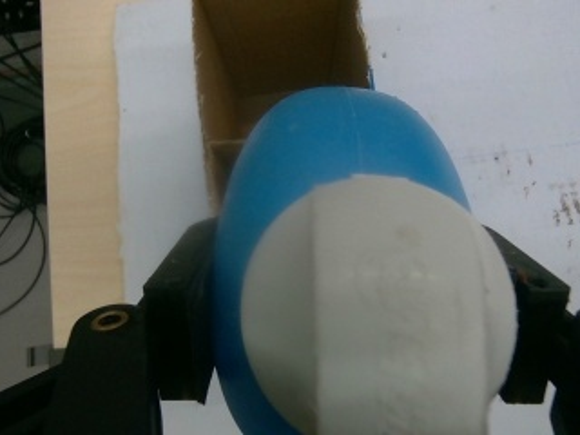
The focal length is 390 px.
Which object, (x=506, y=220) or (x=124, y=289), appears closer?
(x=506, y=220)

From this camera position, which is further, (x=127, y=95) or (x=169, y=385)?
(x=127, y=95)

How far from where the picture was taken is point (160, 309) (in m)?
0.07

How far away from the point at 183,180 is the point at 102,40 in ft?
0.62

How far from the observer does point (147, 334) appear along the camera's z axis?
0.223ft

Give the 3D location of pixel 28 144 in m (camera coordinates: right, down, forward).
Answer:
(-0.715, -0.201, 1.081)

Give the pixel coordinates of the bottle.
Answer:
(339, 182)

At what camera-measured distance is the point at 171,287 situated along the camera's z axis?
2.82 inches

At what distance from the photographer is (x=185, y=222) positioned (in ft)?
1.29

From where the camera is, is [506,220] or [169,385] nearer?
[169,385]

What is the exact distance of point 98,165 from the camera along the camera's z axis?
0.42 metres

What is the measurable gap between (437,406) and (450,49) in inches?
16.33

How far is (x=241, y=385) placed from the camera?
7.4 cm

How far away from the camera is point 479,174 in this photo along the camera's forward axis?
0.37 meters

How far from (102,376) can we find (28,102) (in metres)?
1.29

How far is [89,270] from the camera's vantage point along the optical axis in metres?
0.41

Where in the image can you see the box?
(276, 62)

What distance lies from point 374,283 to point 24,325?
1.29 meters

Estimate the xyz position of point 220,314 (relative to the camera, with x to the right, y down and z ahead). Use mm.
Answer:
(-14, 19, 79)
